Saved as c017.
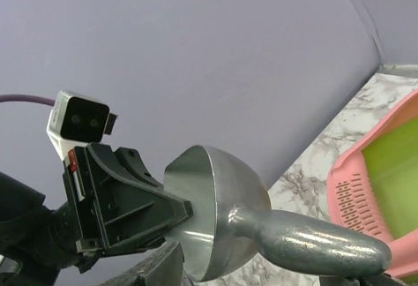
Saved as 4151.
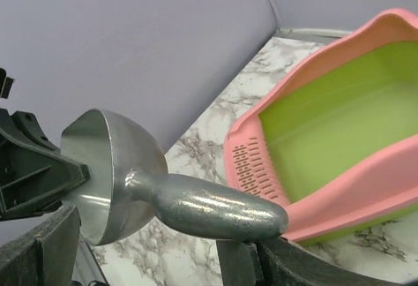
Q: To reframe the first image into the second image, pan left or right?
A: right
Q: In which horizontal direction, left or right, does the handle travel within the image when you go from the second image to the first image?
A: right
